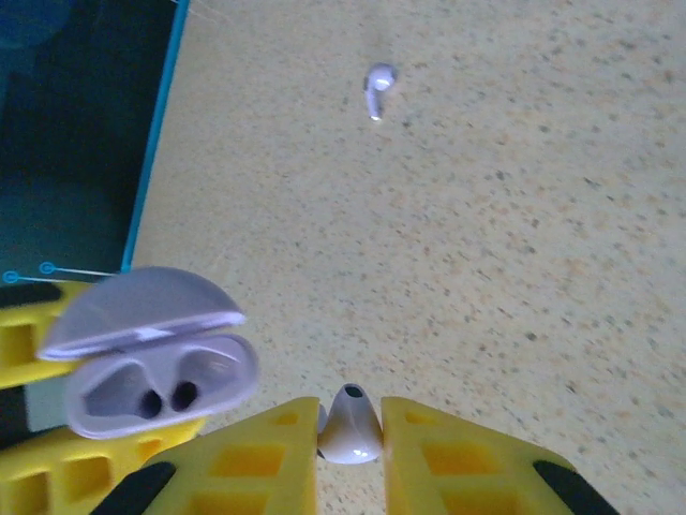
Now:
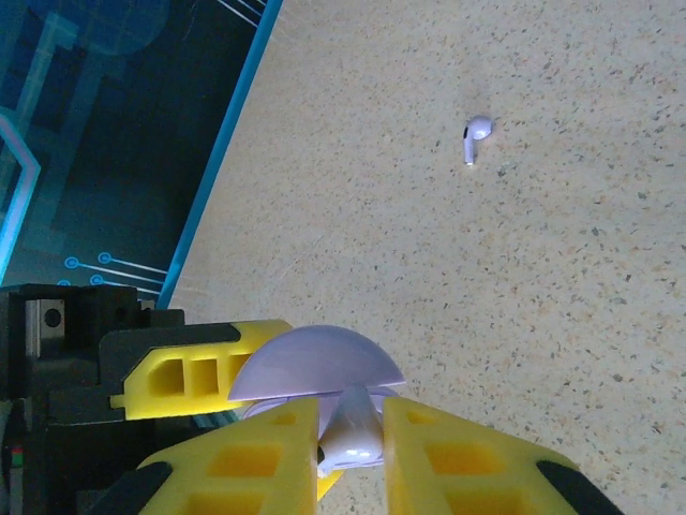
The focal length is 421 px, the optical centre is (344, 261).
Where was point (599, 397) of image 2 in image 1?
[514, 360]
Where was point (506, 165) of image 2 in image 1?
[411, 115]
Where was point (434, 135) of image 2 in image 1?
[342, 93]
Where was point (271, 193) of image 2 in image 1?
[200, 179]
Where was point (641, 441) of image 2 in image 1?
[557, 404]
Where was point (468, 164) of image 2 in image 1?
[375, 119]
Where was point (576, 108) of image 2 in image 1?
[474, 40]
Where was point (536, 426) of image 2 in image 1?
[456, 398]
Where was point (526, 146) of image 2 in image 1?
[429, 90]
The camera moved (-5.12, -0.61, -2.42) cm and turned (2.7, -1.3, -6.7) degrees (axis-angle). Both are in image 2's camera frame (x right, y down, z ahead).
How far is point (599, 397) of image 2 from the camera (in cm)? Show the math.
Match in image 1: (514, 360)
Lens distortion: small
Corrected for the turn = (514, 360) rotated by (-2.7, 1.3, 6.7) degrees = (513, 402)
Parallax in x = 513 − 599 = -86 px
Pixels from centre = 513 − 344 = 169 px
Depth = (focal length × move right − pixels from centre × move ahead) / parallax = (421 × (-5.12) − 169 × (-2.42)) / (-86) = (-2155.52 − (-408.98)) / (-86) = -1746.54 / (-86) = 20.3 cm
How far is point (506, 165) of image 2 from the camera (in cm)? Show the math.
Match in image 1: (411, 115)
Lens distortion: small
Corrected for the turn = (411, 115) rotated by (-2.7, 1.3, 6.7) degrees = (435, 145)
Parallax in x = 435 − 506 = -71 px
Pixels from centre = 435 − 344 = 91 px
Depth = (focal length × move right − pixels from centre × move ahead) / parallax = (421 × (-5.12) − 91 × (-2.42)) / (-71) = (-2155.52 − (-220.22)) / (-71) = -1935.3 / (-71) = 27.3 cm
